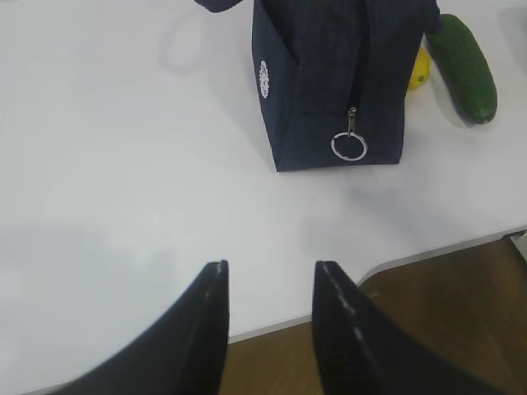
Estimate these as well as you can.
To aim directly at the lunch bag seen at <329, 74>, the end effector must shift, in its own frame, up.
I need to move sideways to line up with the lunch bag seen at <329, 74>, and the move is 0.046 metres to the right.
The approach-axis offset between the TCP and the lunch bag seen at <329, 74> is 0.212 metres.
